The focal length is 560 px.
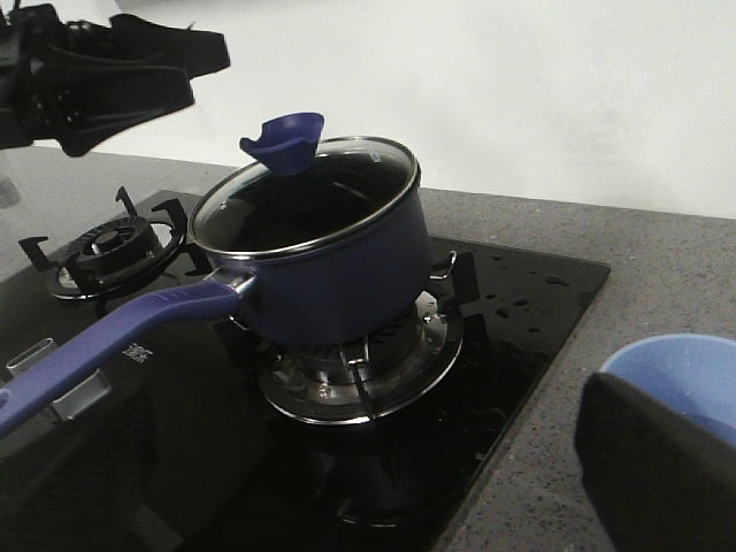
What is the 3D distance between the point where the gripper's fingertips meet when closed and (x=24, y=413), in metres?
0.219

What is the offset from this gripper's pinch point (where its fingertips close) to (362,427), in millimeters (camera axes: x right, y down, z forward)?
(-8, 83, 281)

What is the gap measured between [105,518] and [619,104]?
511mm

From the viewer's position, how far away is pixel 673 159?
0.495 meters

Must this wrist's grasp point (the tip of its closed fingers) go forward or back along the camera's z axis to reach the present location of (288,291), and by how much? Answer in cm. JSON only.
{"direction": "forward", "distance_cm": 23.5}

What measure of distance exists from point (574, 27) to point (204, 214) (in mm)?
345

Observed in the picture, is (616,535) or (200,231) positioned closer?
(616,535)

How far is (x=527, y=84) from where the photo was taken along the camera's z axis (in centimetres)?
53.5

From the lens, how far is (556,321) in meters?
0.434

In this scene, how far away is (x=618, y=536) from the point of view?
0.102m

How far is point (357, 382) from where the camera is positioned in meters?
0.399

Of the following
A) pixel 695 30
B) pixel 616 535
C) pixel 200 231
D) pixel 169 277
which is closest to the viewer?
pixel 616 535

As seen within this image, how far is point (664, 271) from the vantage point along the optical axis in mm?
458

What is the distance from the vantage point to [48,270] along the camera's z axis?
2.413 feet

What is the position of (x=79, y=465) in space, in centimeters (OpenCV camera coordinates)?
(-4.5, 3.1, 8.7)

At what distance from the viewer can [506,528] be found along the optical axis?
0.317 metres

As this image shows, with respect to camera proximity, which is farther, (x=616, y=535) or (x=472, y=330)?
(x=472, y=330)

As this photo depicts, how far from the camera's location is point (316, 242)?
334mm

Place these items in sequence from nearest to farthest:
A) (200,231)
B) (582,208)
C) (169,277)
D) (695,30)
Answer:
1. (200,231)
2. (695,30)
3. (582,208)
4. (169,277)

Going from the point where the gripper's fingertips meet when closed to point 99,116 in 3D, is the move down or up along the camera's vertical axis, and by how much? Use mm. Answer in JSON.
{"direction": "up", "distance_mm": 112}

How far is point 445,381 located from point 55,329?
458mm

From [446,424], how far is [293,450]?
0.109 metres

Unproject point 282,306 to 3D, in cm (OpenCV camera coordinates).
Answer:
(-5.8, 2.7, 36.1)

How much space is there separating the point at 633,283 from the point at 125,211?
73.5cm

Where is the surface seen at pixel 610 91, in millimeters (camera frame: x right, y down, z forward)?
(206, -150, 494)

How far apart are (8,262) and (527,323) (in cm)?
75.8
